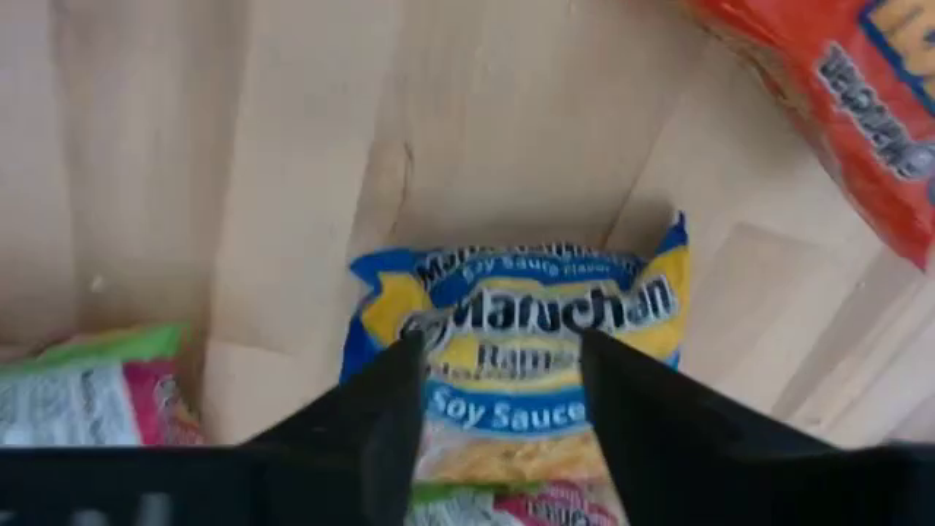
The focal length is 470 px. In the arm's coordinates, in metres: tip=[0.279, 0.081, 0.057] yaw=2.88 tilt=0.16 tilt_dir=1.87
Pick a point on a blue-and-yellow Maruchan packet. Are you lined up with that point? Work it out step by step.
Blue-and-yellow Maruchan packet: at (501, 304)
Where the gripper would land: (490, 270)
Gap right in the picture ≈ 0.003 m
Gap up in the picture ≈ -0.007 m
Picture right, in the arm's axes = (cos(yaw), sin(yaw)) = (cos(2.88), sin(2.88)) = (-0.966, 0.259)
Picture up, in the arm's axes = (-sin(yaw), cos(yaw)) = (-0.259, -0.966)
Move = gap right × picture right + gap up × picture up = 0.003 × (-0.966, 0.259) + (-0.007) × (-0.259, -0.966) = (-0.001, 0.008) m
Goal = tip + move = (0.279, 0.081) + (-0.001, 0.008) = (0.278, 0.089) m
Distance to move = √((-0.001)² + 0.008²) = 0.008 m
Lined up (within 0.02 m)? 0.008 < 0.02, so yes
